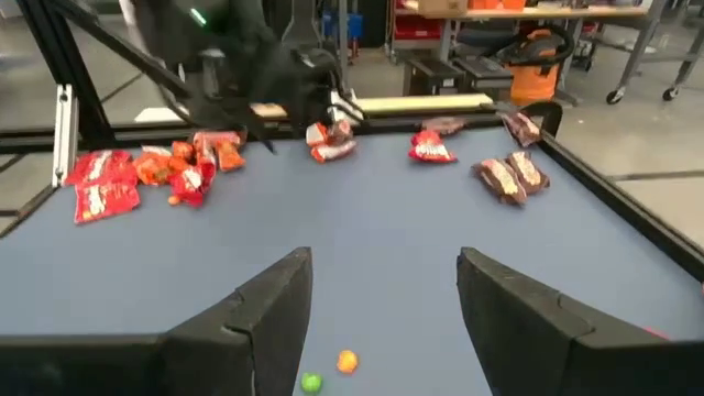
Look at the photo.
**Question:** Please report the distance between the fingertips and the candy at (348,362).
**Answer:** 7.7 in

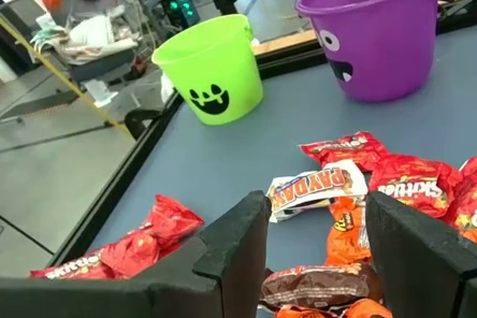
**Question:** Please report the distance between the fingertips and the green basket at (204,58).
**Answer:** 14.8 in

